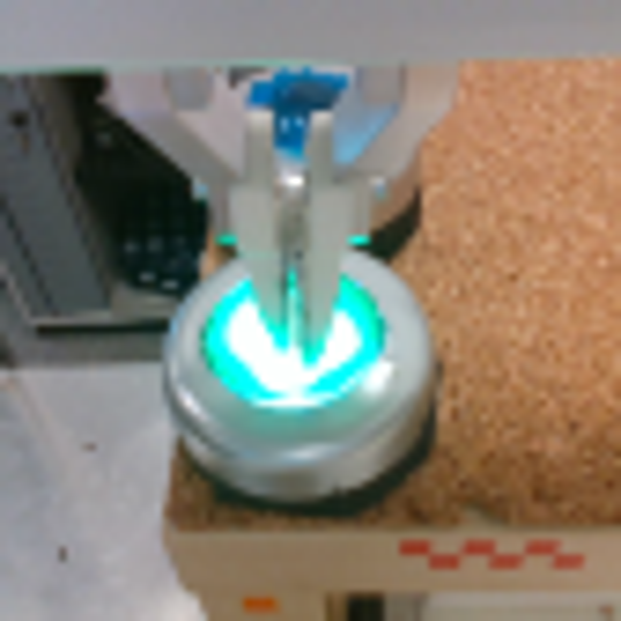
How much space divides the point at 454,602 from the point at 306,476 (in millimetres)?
122

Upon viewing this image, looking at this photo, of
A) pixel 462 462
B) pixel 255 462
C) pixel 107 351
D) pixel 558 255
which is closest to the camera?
pixel 255 462

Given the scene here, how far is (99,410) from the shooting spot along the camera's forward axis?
49.5cm

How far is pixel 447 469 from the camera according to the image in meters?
0.20

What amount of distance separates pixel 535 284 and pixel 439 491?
77 mm

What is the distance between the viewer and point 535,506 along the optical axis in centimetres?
19.0

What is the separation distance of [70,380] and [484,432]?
371 millimetres

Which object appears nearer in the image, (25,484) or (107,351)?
(25,484)

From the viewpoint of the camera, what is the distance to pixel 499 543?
0.19 m

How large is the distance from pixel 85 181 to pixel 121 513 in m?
0.20

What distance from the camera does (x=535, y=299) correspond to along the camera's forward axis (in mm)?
231

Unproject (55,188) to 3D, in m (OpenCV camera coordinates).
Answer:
(-0.150, -0.070, 0.447)

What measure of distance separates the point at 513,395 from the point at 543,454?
0.02 m

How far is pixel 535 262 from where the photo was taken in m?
0.24

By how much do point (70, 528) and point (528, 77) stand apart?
337 millimetres

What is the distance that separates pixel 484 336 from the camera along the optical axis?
8.80 inches

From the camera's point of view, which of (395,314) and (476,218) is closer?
(395,314)

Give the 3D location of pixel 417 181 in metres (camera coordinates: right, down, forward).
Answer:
(0.031, -0.041, 0.241)

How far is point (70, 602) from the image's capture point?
413mm

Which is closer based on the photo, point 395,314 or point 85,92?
point 395,314

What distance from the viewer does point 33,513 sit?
44.9 centimetres

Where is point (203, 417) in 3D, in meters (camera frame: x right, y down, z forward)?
(-0.025, 0.023, 0.169)

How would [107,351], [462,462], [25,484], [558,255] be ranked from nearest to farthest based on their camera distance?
[462,462]
[558,255]
[25,484]
[107,351]
